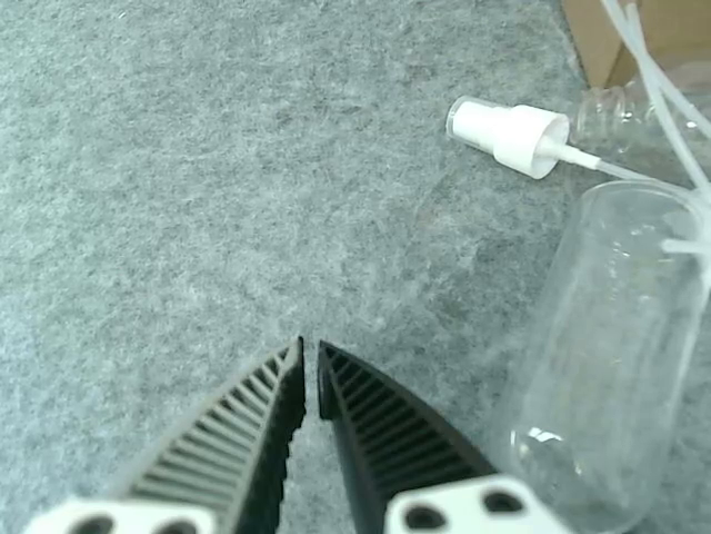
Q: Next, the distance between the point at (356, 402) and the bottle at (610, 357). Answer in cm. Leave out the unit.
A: 10
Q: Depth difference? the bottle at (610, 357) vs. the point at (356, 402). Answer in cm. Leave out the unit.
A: 5
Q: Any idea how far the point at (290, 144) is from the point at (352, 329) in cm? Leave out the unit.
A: 9
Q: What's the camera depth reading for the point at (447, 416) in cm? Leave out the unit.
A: 16
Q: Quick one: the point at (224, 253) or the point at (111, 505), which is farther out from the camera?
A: point at (224, 253)
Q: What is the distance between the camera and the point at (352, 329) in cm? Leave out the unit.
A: 18
